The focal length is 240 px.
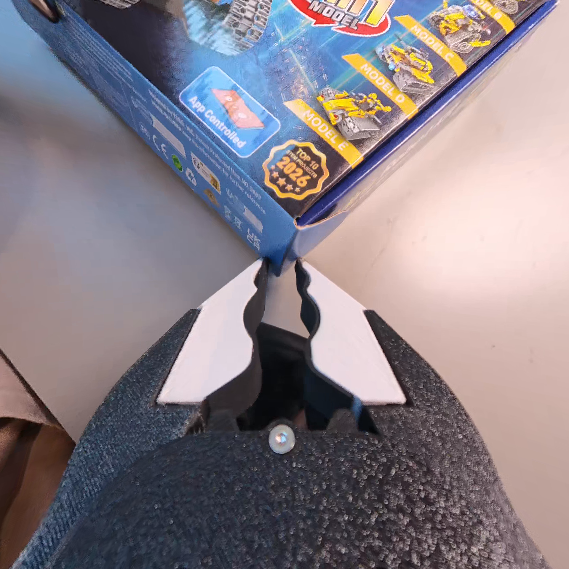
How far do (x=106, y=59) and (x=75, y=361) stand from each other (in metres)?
0.19

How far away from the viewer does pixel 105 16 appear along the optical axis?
0.13 metres

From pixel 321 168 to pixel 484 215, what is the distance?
14.9 cm

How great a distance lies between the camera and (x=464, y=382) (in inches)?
6.09

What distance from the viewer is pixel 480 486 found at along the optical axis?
0.158 feet

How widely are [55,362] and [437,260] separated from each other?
27.1 centimetres

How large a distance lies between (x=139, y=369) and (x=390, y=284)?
6.12 inches

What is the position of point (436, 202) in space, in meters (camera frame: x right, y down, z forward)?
(0.116, -0.062, 0.182)

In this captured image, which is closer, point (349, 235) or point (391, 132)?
point (391, 132)

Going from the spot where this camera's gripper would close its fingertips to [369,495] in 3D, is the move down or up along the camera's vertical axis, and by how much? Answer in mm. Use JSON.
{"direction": "down", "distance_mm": 53}

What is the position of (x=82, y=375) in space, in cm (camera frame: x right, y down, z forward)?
(-13.2, 6.0, 15.6)

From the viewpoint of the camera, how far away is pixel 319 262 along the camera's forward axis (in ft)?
0.57

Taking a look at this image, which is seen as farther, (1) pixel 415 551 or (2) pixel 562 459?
(2) pixel 562 459

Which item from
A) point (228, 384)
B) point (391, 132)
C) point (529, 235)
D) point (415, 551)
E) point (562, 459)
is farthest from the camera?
point (529, 235)

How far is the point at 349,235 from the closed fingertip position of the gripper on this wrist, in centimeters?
5.8

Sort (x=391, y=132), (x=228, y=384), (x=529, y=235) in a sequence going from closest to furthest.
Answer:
(x=228, y=384)
(x=391, y=132)
(x=529, y=235)

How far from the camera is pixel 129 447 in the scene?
0.05 metres

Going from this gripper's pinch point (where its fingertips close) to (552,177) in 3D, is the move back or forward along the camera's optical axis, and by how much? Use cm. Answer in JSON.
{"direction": "forward", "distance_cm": 3.3}

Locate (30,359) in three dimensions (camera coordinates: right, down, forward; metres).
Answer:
(-0.168, 0.049, 0.158)

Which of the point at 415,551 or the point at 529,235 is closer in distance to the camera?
the point at 415,551

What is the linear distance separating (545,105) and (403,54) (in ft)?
0.57

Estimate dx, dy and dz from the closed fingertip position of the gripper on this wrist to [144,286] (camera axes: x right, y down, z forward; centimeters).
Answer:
(-9.9, 1.6, 1.7)

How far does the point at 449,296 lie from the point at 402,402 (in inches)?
5.32

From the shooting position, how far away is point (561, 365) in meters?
0.16

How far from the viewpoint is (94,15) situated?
131 mm

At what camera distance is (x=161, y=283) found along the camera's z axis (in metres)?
0.17

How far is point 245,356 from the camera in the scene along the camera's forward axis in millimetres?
75
